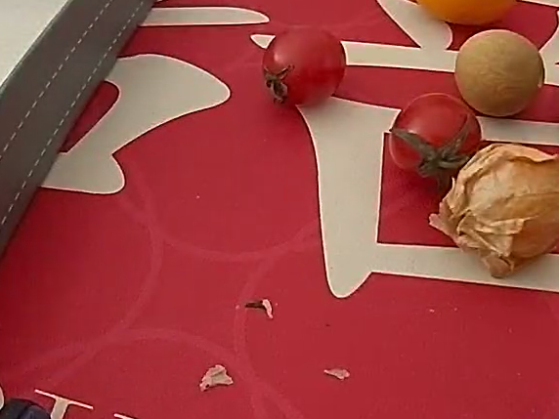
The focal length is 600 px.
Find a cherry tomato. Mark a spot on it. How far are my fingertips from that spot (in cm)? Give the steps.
Where the fingertips would meet: at (302, 390), depth ≈ 13.1 cm
Cherry tomato: at (305, 60), depth ≈ 15.8 cm
Ahead = object depth − fingertip depth = 15.8 − 13.1 = 2.7 cm
Right of the fingertips ≈ 0.1 cm
Down from the fingertips ≈ -8.2 cm
Straight-line distance = √(ahead² + right² + down²) = √(2.7² + 0.1² + (-8.2)²) = 8.6 cm
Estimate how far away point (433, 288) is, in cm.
13.4
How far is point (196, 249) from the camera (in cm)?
14.0
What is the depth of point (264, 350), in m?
0.125
